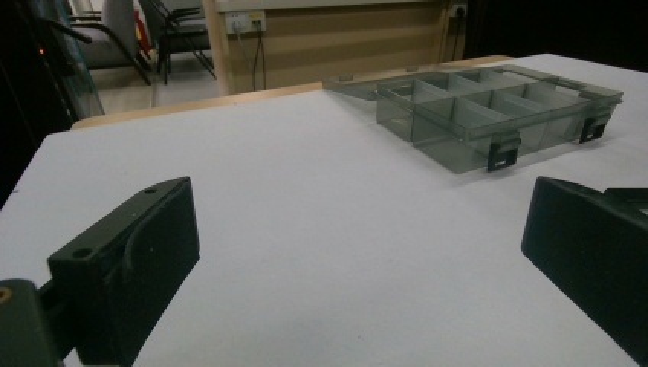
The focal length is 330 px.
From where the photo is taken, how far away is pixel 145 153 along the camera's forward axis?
0.32 m

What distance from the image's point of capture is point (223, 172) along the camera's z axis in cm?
28.6

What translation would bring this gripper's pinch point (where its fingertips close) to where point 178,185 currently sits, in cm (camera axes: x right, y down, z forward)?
(-4.8, -0.1, -2.4)

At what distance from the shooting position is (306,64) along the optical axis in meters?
1.54

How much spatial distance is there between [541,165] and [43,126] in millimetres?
1465

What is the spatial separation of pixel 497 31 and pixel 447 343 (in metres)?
1.68

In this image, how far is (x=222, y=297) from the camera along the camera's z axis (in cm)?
17.6

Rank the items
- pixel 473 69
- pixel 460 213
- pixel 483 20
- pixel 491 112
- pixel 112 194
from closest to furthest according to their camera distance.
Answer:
pixel 460 213
pixel 112 194
pixel 491 112
pixel 473 69
pixel 483 20

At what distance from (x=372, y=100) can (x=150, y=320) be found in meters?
0.37

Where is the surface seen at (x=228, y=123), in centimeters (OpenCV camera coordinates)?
(-10.8, -6.9, 37.5)

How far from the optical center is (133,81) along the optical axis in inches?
111.07

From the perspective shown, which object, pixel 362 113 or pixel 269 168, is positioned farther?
pixel 362 113

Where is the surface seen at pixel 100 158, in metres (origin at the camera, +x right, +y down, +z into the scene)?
(-0.211, -0.024, 0.311)

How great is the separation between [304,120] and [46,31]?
1315 millimetres

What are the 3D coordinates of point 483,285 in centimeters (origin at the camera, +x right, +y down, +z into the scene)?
(8.7, 5.5, 17.9)

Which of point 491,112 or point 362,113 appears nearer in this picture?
point 491,112

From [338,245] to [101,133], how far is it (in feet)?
1.00

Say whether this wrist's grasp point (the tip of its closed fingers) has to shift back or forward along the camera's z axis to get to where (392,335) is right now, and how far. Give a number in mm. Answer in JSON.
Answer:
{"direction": "forward", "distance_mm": 44}

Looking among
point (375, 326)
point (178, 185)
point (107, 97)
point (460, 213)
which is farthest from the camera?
point (107, 97)

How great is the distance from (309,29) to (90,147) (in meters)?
1.33

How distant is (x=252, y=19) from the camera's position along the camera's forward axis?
1.40m

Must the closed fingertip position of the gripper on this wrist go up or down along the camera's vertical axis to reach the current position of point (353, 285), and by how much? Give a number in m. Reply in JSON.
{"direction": "down", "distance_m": 0.053}

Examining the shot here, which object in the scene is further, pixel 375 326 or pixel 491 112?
pixel 491 112

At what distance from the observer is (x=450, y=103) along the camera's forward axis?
31.0 centimetres

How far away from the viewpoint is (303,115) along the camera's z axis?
1.276ft

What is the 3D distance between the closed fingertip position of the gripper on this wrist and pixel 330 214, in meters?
0.12

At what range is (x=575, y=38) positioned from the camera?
117.3 centimetres
